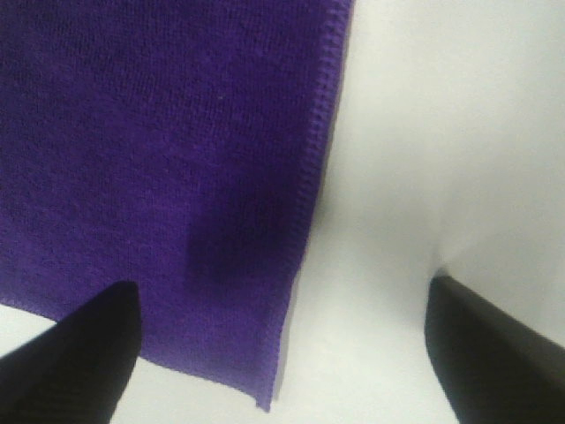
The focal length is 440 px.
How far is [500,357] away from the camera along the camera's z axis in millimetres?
86

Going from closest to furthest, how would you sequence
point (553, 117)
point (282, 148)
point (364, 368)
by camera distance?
point (553, 117) → point (282, 148) → point (364, 368)

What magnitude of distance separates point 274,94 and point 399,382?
9.4 centimetres

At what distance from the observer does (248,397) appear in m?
0.16

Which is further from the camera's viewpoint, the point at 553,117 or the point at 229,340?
the point at 229,340

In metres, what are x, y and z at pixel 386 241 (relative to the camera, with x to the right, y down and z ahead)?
(0.028, 0.012, 0.120)

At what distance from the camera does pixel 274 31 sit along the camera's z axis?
10.6cm

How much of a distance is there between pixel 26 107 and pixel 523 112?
0.14m

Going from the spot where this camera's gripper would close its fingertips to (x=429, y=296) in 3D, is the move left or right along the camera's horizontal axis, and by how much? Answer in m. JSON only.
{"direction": "right", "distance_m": 0.039}

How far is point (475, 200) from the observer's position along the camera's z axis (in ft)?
0.36

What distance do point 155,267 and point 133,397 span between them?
0.220 feet

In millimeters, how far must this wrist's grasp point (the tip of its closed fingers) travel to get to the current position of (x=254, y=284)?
20

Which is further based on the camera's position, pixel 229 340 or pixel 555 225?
pixel 229 340

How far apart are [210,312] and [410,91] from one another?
9.4 centimetres

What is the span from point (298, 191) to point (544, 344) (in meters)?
0.07

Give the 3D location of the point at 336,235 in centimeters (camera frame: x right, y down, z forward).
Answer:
(1.5, 1.1, 12.4)

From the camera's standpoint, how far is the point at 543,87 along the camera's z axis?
96 mm

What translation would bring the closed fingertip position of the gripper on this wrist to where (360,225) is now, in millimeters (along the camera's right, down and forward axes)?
(21, -23, 0)

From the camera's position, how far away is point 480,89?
0.327 ft

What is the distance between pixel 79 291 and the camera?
16.3 centimetres

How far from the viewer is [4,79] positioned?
134mm

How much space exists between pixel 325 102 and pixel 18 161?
10.5cm

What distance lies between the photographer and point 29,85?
133mm

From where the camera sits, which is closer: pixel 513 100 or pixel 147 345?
pixel 513 100

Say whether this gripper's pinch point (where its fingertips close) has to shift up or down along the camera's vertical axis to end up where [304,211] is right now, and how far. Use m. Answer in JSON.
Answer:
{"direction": "up", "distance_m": 0.027}

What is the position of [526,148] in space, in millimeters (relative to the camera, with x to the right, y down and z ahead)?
(56, -11, 102)

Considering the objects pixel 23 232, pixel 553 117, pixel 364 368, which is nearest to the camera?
pixel 553 117
